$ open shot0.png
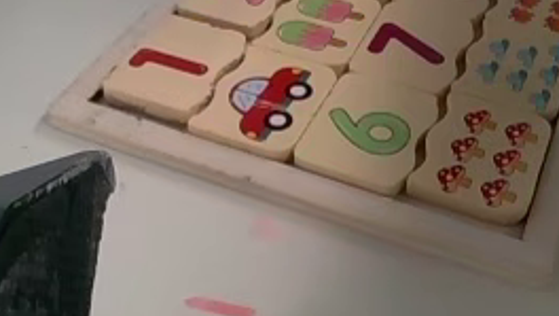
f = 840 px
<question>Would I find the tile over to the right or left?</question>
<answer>right</answer>
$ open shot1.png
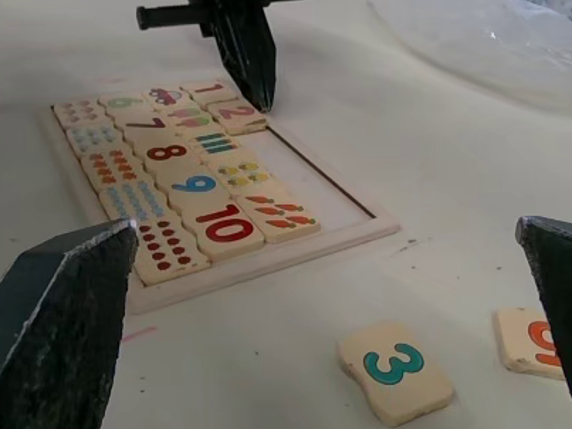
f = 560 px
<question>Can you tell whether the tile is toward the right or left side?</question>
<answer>right</answer>
